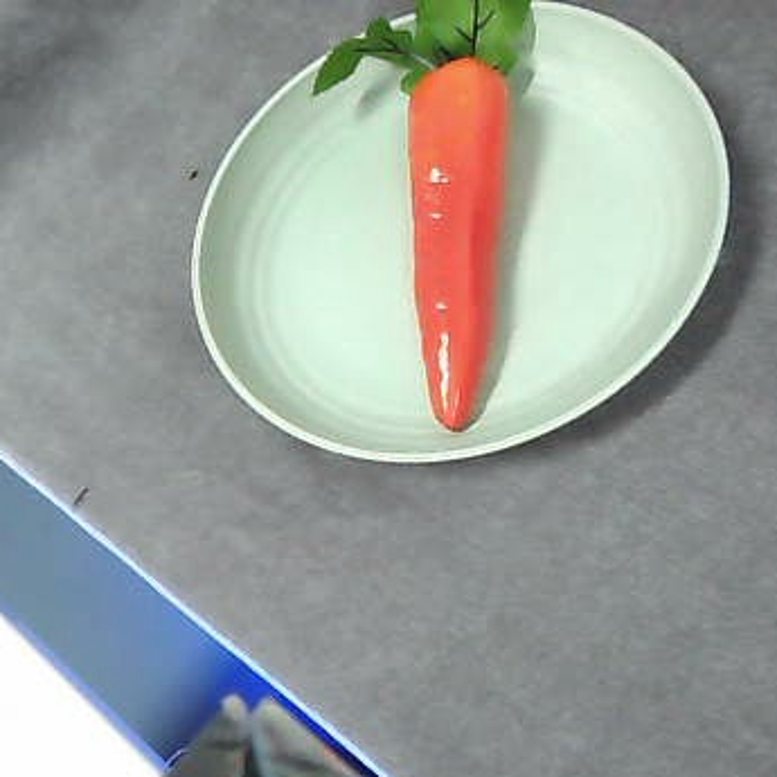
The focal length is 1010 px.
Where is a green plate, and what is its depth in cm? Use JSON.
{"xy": [618, 203], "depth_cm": 37.9}
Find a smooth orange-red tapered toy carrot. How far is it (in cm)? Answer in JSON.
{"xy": [456, 57], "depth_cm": 39.2}
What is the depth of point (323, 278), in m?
0.417
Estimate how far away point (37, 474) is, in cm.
43.1
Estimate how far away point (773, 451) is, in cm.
33.7
